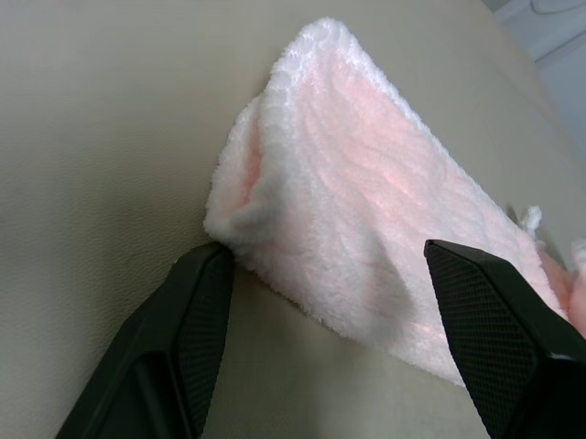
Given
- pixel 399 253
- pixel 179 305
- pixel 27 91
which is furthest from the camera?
pixel 399 253

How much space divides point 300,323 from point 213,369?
3.8 cm

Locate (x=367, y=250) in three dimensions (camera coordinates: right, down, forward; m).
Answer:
(0.025, 0.010, 0.123)

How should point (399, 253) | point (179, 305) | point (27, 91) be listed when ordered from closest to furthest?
point (179, 305), point (27, 91), point (399, 253)

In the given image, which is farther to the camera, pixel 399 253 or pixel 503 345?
pixel 399 253

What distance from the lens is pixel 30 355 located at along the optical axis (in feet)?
0.251

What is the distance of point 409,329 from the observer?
127 mm

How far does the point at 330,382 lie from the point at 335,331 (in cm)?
1.6

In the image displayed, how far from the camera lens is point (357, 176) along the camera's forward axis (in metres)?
0.142

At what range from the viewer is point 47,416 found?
75mm

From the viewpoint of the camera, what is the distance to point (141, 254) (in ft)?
0.312

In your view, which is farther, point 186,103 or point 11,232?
point 186,103

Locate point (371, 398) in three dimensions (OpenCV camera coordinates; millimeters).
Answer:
(27, 62, 125)

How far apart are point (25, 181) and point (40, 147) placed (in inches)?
0.41

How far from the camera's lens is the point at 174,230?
0.100m

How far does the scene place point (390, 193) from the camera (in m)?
0.151

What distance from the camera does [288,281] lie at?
0.099 m

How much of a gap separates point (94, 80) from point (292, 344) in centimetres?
9.8

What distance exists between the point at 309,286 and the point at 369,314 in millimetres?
28

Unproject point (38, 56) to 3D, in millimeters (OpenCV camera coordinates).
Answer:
(-71, -46, 99)

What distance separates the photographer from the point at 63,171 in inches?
3.64

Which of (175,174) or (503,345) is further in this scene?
(175,174)
